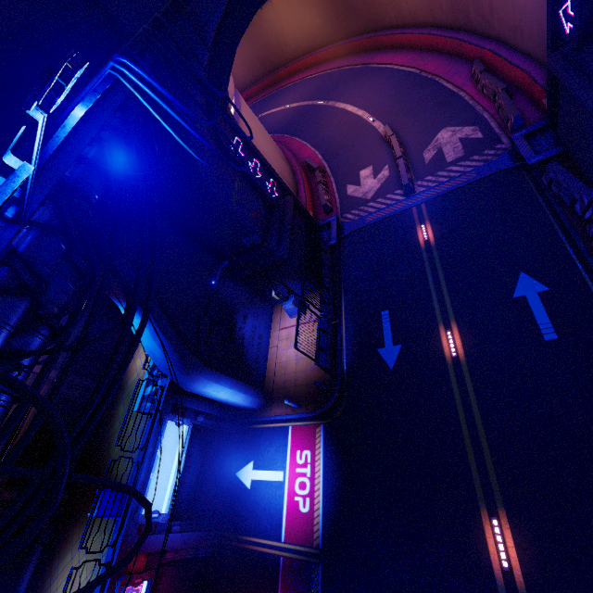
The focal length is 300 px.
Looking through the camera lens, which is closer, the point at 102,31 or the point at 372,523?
the point at 102,31

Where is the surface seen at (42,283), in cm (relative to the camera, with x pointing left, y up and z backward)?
(464, 24, -541)

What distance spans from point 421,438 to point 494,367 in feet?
12.2

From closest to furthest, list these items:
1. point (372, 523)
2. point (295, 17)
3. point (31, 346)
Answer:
point (31, 346) < point (372, 523) < point (295, 17)

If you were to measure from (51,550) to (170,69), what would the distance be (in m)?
18.5

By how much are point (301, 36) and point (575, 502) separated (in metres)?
46.0

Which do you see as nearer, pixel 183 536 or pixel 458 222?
pixel 183 536

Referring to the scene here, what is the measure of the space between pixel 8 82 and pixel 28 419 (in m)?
13.2

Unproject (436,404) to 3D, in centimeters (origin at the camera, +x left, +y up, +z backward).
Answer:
(-530, -407, -1119)

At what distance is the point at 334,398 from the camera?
1350 cm

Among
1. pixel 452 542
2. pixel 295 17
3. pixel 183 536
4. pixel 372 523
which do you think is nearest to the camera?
pixel 452 542

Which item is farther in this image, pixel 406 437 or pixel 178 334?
pixel 178 334

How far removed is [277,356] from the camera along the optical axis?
55.0 ft

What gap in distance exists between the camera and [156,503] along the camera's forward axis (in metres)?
11.4

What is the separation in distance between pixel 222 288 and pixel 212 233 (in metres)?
2.91

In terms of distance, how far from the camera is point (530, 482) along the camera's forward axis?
879 centimetres

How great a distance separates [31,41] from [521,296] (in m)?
18.0

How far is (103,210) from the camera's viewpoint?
832 centimetres

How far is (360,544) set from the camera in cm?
1042

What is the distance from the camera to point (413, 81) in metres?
22.8

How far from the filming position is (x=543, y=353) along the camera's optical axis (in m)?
10.1

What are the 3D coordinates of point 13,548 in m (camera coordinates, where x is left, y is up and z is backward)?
(2.21, -1.97, -2.31)

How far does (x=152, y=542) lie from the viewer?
11.1 meters
